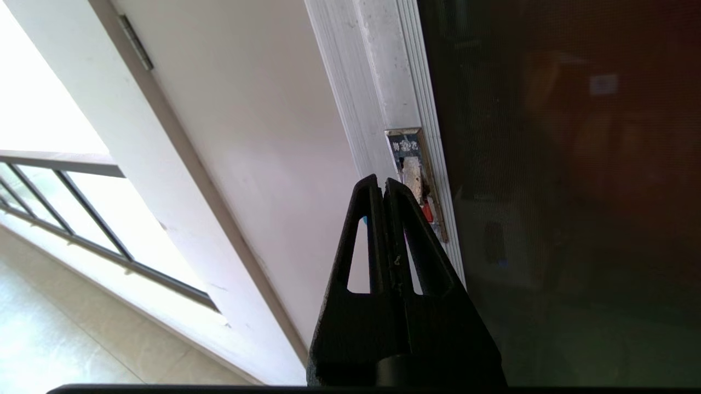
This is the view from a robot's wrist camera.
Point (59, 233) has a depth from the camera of 117.0 in.
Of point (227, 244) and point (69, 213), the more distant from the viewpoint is point (69, 213).
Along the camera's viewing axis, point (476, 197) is 19.4 in out.
